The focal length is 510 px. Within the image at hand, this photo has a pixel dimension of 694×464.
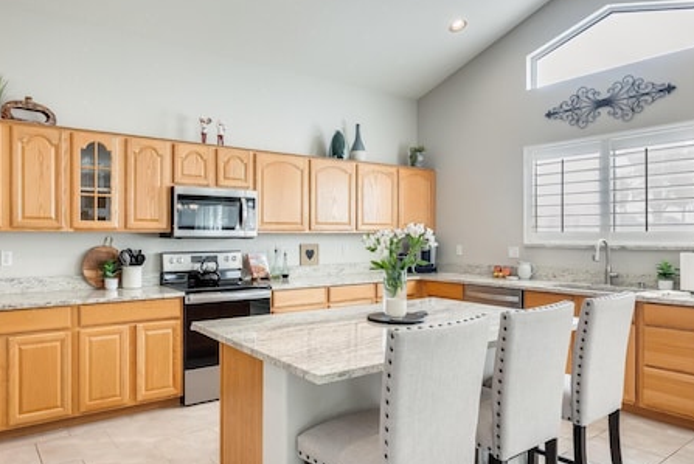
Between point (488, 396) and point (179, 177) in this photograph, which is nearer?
point (488, 396)

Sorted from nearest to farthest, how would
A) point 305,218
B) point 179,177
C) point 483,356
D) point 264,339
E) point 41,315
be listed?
point 483,356 → point 264,339 → point 41,315 → point 179,177 → point 305,218

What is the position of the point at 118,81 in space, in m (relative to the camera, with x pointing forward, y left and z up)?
(4.02, 1.85, 1.22)

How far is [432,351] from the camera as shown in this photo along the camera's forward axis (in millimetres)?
1550

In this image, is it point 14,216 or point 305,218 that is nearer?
point 14,216

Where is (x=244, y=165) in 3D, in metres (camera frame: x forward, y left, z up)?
(4.40, 0.90, 0.58)

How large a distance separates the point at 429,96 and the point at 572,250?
2400 mm

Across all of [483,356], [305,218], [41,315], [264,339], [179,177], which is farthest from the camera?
[305,218]

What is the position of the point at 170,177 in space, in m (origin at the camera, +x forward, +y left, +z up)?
(3.96, 1.41, 0.43)

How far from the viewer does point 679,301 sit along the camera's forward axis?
3.50m

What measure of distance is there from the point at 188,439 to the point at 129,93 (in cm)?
273

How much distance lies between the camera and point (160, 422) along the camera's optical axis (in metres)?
3.45

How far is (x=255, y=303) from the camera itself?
408 cm

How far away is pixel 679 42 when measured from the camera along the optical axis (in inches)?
162

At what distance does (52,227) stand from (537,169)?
13.8 ft

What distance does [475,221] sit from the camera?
5.50 meters

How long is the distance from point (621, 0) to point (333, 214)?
10.1 feet

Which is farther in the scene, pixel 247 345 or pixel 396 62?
pixel 396 62

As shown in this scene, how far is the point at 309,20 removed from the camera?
4350 millimetres

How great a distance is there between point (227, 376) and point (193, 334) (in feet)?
5.08

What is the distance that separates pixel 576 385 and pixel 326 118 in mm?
3803

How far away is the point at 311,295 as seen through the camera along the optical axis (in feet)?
14.8

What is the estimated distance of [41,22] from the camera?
3.66m
